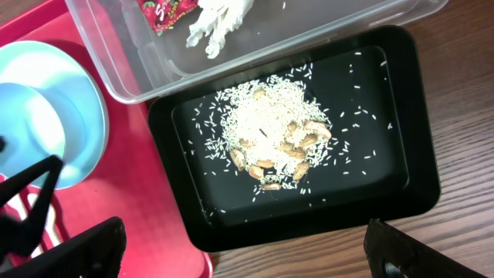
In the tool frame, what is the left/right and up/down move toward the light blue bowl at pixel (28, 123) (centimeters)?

28.8 cm to the left; 4.7 cm down

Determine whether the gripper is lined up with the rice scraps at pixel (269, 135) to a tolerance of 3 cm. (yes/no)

no

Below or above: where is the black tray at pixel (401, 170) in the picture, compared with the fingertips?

above

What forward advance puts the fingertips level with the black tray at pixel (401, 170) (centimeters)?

approx. 16.6 cm

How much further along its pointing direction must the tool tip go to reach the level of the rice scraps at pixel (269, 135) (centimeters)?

approx. 18.8 cm

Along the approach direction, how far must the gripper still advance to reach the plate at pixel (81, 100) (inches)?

approx. 8.7 in

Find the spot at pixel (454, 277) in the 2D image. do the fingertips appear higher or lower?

higher

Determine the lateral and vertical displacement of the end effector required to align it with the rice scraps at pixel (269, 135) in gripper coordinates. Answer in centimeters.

2.7 cm to the right; 4.4 cm down

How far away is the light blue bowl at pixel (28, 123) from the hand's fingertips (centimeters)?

approx. 37.4 cm

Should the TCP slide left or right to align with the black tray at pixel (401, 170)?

right

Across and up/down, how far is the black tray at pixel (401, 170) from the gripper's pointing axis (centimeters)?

17.4 cm to the right; 7.6 cm down

